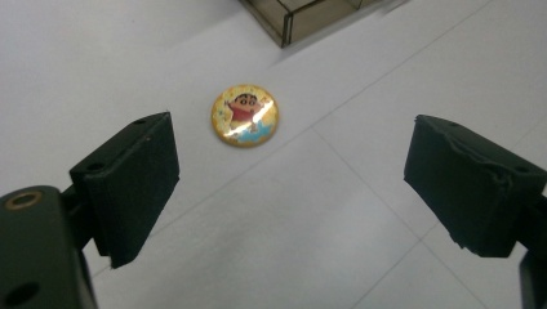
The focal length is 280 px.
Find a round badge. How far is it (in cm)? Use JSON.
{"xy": [244, 115], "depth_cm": 17.9}
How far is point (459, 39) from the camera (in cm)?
22.1
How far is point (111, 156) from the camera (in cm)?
6.9
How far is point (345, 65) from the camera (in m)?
0.209
